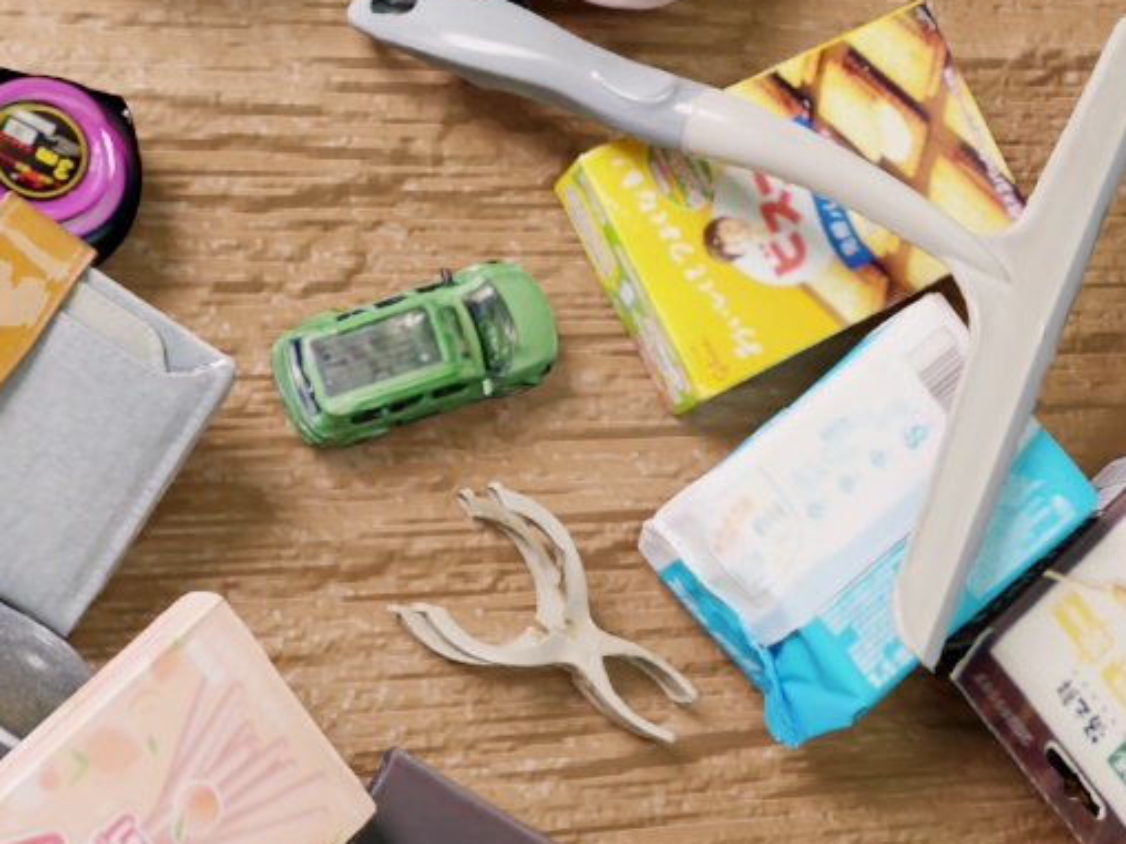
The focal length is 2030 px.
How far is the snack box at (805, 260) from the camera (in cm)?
67.0
